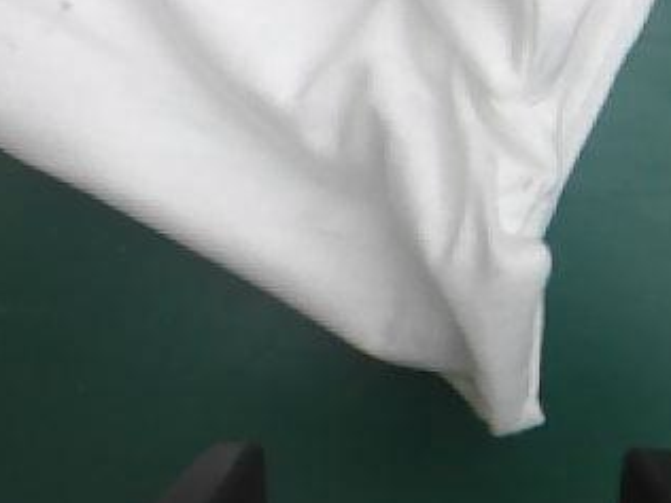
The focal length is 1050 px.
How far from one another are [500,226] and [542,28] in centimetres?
3.5

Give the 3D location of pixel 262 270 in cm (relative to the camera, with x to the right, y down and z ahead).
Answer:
(-1.3, 0.4, 19.4)

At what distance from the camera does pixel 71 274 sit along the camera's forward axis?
209mm

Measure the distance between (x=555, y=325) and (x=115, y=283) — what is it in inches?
3.33

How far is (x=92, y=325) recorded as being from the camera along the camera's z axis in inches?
8.19

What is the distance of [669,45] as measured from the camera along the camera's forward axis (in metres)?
0.190

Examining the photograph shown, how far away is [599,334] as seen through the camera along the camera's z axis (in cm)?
19.3

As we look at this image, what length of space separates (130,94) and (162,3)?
0.059 feet

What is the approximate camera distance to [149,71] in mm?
198

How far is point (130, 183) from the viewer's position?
19.4 cm

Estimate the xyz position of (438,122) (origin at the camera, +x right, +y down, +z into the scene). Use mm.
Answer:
(18, -22, 179)

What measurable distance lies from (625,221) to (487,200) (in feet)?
0.126

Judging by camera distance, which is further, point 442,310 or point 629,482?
point 442,310

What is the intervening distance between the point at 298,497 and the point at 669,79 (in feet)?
0.346

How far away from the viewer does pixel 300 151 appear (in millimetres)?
193

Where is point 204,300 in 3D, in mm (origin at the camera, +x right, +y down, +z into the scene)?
(-25, 9, 205)

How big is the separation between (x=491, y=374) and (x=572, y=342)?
26mm

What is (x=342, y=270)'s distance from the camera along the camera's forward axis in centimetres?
19.4

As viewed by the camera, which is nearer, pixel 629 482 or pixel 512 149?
pixel 629 482

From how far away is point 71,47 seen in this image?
19.9 centimetres
